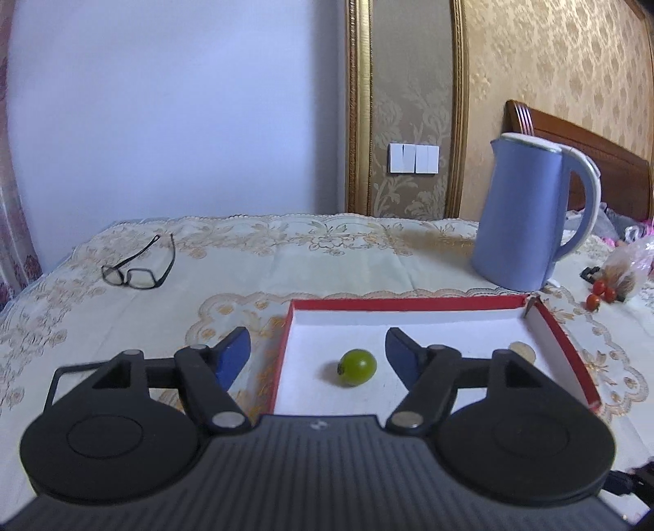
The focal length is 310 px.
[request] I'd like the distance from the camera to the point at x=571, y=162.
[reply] 30.2 cm.
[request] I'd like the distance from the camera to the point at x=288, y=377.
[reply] 27.6 cm.
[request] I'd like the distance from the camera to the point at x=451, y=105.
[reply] 80.4 cm.
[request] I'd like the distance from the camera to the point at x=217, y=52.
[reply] 70.9 cm.
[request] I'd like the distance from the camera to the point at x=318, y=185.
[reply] 94.7 cm.
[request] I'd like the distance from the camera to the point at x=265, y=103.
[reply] 80.8 cm.
